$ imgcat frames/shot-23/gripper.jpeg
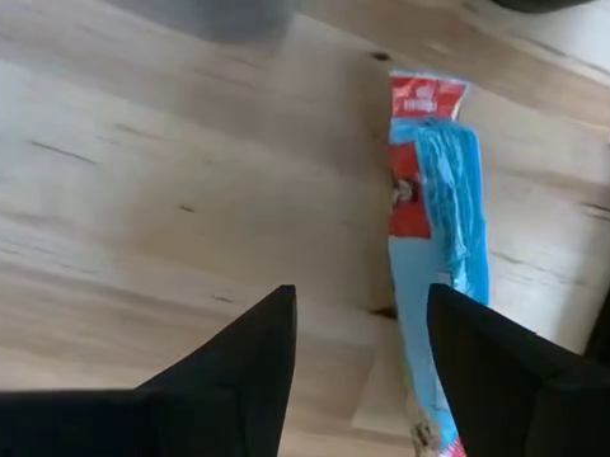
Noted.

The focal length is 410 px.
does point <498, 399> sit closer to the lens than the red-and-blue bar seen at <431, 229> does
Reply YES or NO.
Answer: YES
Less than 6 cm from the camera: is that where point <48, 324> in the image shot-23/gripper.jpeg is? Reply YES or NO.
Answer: NO
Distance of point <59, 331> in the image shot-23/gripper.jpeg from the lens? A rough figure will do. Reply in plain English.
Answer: Roughly 14 cm from the viewpoint.
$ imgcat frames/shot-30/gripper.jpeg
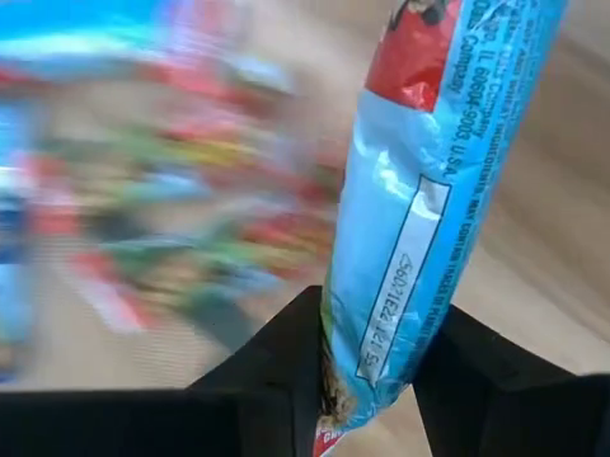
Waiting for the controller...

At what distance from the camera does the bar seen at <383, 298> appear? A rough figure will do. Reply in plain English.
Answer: I'd say 7 cm.
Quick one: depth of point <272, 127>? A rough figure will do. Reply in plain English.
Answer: Roughly 15 cm from the viewpoint.
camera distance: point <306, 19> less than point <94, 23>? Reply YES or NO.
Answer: YES
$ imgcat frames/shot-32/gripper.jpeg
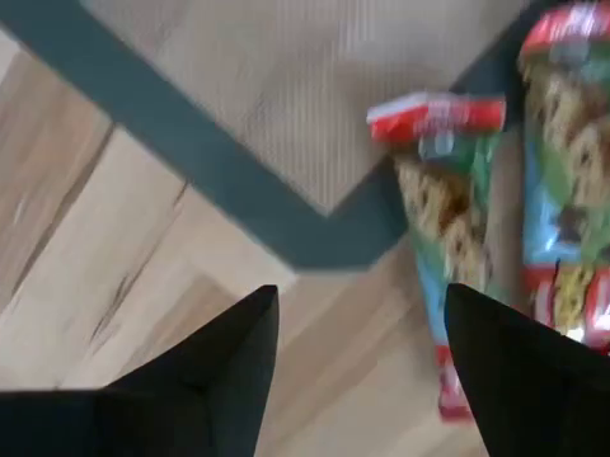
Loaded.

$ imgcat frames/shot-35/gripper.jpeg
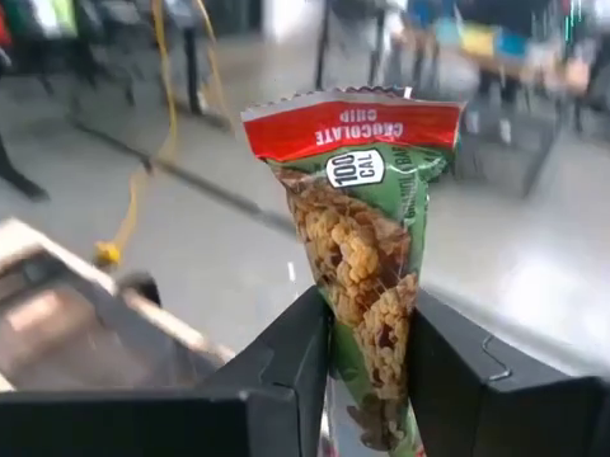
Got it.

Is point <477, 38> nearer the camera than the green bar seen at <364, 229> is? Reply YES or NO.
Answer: NO
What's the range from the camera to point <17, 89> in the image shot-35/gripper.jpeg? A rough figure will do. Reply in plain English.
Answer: Looks like 347 cm.
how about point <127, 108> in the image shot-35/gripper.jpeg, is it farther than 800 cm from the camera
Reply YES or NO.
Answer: NO
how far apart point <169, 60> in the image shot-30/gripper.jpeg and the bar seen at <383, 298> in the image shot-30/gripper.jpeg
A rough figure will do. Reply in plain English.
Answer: They're about 14 cm apart.
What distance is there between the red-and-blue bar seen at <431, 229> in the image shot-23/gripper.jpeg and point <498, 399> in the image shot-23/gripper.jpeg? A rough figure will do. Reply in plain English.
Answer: I get 6 cm.
